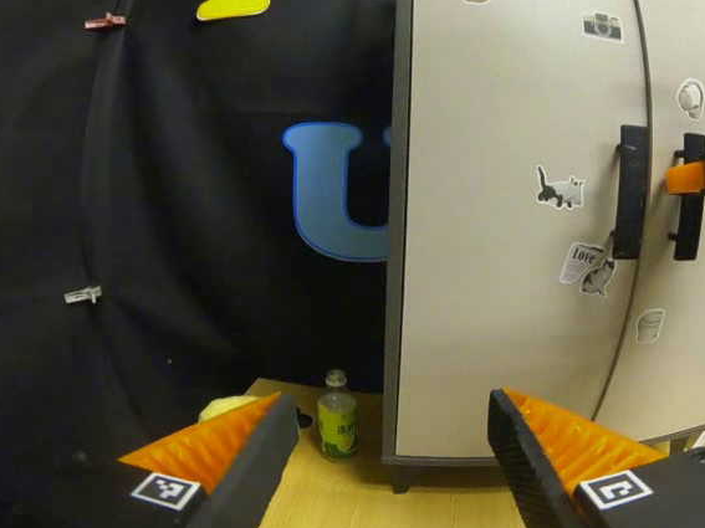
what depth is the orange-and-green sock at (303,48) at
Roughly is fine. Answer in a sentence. I don't see an orange-and-green sock.
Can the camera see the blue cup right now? No
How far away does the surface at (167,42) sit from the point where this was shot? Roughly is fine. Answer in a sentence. The scene depth at the surface at (167,42) is 68 centimetres.
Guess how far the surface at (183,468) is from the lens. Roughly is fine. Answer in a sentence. The distance from the camera to the surface at (183,468) comes out to 9 centimetres.
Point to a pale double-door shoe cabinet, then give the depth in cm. (515,169), 34 centimetres
